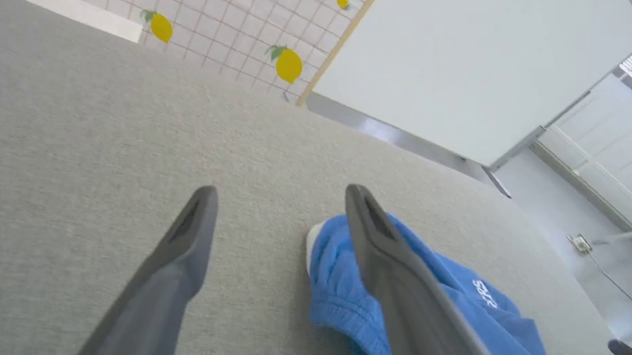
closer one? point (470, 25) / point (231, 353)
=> Point (231, 353)
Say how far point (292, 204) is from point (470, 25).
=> 45 inches
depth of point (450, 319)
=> 3 inches
